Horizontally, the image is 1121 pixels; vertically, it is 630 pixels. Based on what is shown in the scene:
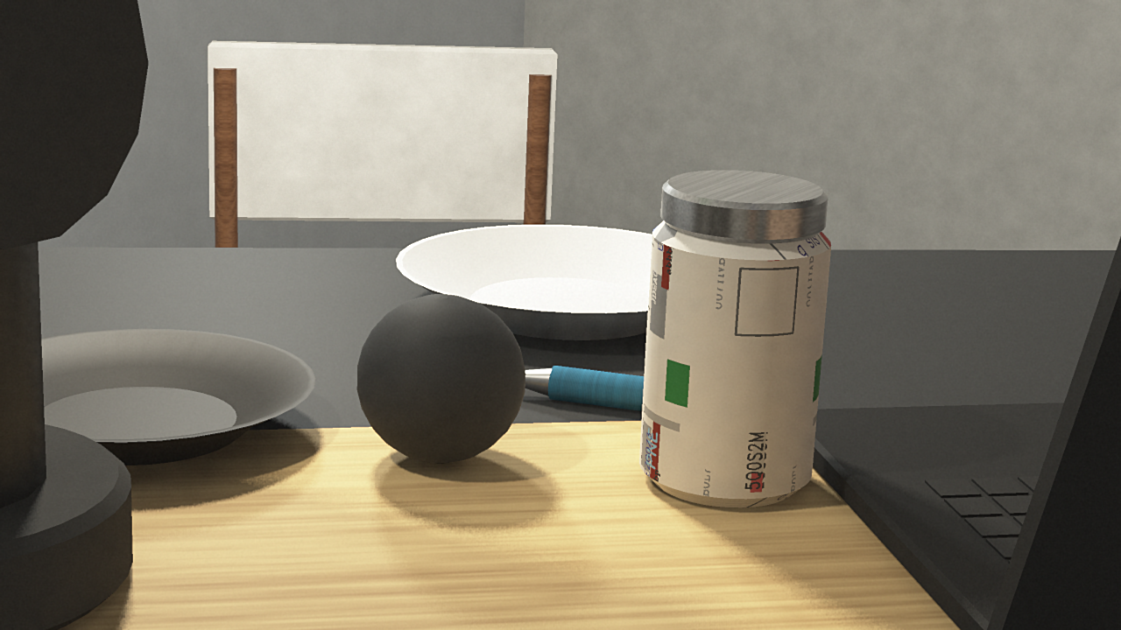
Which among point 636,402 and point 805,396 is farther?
point 636,402

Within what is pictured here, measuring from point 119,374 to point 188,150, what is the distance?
3056 mm

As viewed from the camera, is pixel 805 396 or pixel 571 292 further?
pixel 571 292

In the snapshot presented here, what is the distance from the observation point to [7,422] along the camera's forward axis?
23.13 inches

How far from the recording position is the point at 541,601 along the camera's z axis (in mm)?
624

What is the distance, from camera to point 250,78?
224.5cm

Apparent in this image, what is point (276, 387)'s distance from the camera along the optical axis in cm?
78.4

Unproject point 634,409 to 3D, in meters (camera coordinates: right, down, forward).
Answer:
(0.032, 0.041, 0.812)

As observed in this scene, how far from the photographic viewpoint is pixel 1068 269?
3.587ft

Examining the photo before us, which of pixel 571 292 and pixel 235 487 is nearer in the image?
pixel 235 487

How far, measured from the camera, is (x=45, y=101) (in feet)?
1.821

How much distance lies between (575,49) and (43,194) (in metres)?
4.003

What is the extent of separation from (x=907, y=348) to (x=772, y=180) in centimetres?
23.6

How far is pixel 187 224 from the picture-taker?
383.1 cm

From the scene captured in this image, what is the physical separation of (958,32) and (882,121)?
10.28 inches

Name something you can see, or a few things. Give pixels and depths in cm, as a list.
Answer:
- plate (542, 276): 101.0 cm
- jar (735, 337): 68.7 cm

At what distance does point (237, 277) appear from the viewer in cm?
99.8

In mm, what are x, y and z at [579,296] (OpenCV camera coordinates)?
(10, -10, 977)
